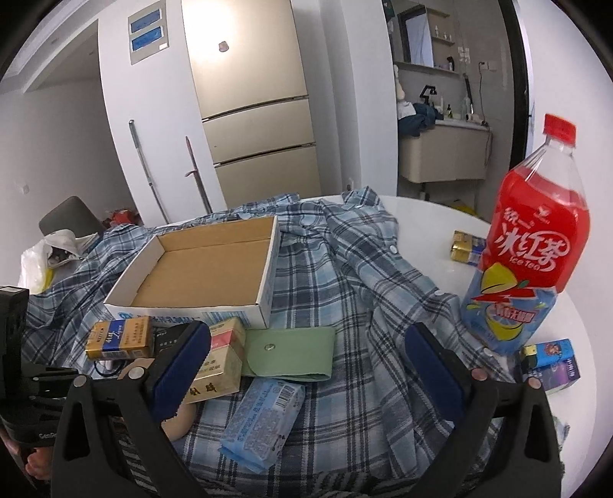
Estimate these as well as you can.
Weighing the spot at x=436, y=276 against the spot at x=157, y=285 for camera distance, the nearer is the spot at x=436, y=276.
Of the two, the spot at x=462, y=314 and the spot at x=124, y=287, the one nearest the camera is the spot at x=462, y=314.
The distance between the camera and the spot at x=150, y=355 comes out to 0.193 m.
A straight line from the spot at x=150, y=355 to the spot at x=157, y=285 would be 0.154 m long.
The estimated depth of the spot at x=312, y=94 from the camera is 1.320 m.
Seen from the camera, the spot at x=492, y=152 lies at a depth of 1.250 m.
The spot at x=124, y=287 lies at a distance from the spot at x=492, y=152 of about 2.140 m.
